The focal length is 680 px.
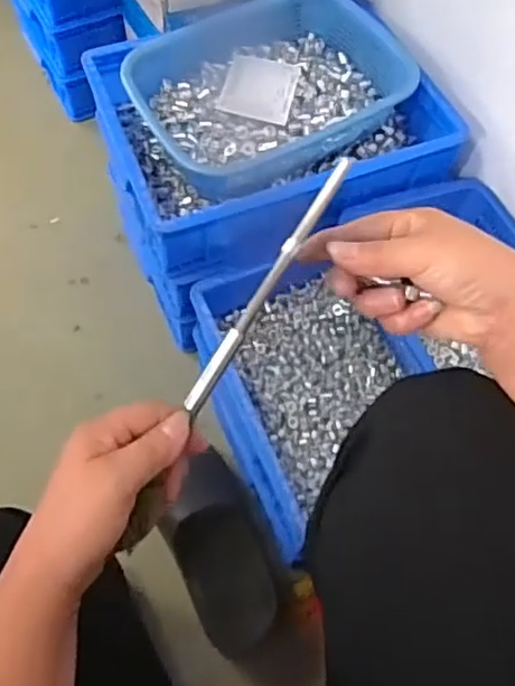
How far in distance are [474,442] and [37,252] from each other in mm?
792

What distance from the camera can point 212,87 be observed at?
85.1 centimetres

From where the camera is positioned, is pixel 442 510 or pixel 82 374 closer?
pixel 442 510

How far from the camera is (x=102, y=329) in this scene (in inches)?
39.61

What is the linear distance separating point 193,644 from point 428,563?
0.491 metres

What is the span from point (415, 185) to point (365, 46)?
0.196 metres

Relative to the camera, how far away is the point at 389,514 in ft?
1.487

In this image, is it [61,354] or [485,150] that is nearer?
[485,150]

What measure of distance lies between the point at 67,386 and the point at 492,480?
2.184ft

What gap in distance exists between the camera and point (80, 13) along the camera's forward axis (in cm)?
97.1

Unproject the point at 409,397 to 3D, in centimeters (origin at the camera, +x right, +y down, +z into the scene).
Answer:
(9.5, 3.1, 45.1)

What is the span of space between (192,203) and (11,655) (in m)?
0.551

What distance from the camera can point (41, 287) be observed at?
102.0 centimetres

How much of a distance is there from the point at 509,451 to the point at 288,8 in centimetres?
71.5

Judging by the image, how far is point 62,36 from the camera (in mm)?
1000

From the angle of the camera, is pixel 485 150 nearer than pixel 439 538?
No

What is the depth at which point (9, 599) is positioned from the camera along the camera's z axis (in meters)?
0.385

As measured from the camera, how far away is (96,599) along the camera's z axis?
0.521 m

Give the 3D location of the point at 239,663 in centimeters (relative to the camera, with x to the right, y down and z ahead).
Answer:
(-2.3, 34.3, 83.8)

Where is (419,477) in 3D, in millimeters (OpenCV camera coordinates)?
(99, 79, 450)

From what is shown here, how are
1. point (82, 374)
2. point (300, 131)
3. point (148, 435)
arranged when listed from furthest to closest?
point (82, 374)
point (300, 131)
point (148, 435)

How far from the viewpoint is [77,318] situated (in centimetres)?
101.2

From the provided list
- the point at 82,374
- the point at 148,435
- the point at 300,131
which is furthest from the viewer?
the point at 82,374
